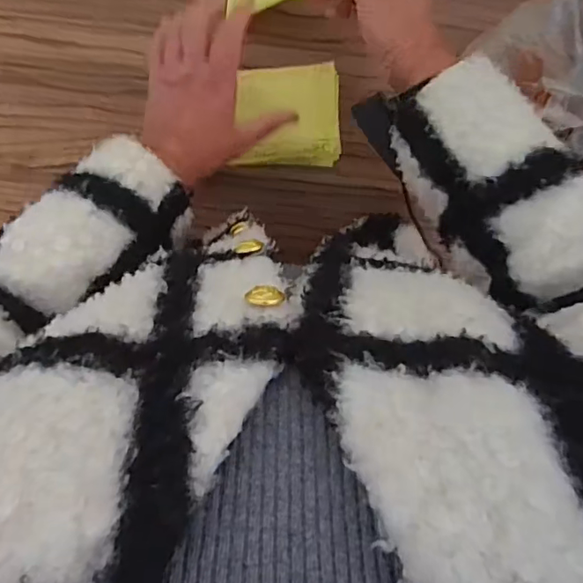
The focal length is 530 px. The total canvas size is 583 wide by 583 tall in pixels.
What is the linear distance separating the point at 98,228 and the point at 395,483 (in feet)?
0.917

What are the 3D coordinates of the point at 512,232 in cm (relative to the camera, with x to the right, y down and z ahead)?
(14.4, -4.0, 34.8)

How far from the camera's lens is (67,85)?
56.0 centimetres

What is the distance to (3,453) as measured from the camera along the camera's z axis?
186 mm

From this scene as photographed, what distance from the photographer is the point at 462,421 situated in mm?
207

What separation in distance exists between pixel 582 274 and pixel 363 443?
0.209 metres

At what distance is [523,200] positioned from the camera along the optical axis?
0.350m

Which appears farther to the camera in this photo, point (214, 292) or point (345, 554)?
point (214, 292)

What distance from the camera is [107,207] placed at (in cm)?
38.1

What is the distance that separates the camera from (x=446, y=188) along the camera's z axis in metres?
0.378

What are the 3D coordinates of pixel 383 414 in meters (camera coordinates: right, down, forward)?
(0.034, 0.045, 0.209)

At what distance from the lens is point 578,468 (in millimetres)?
196

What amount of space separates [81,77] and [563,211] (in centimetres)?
49.6

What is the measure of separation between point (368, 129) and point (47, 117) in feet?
1.215

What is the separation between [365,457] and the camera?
198 mm

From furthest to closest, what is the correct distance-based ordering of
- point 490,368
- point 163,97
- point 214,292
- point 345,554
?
point 163,97 → point 214,292 → point 490,368 → point 345,554

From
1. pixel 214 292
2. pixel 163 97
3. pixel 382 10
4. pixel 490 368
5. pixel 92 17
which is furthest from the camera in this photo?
pixel 92 17

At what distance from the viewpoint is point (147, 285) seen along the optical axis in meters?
0.305

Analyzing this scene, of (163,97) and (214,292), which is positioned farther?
(163,97)

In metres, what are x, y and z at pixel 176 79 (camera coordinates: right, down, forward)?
(-0.095, -0.176, 0.418)

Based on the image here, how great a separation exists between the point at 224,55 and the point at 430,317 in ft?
0.915

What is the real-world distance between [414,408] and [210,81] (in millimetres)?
318

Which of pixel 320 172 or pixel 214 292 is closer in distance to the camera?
pixel 214 292
